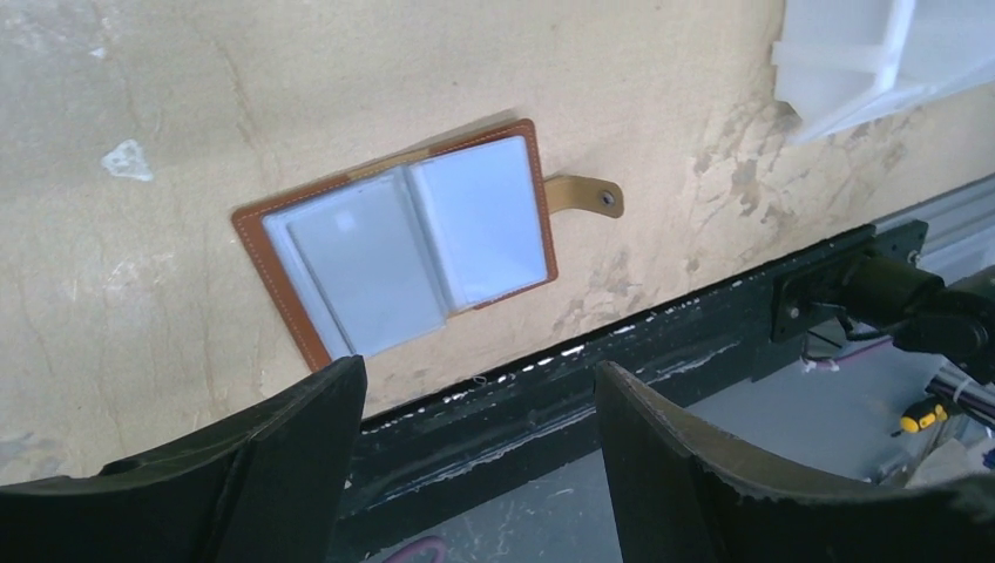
Does the brown cover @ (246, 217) lie closer than 7 cm to the tips of the claw? no
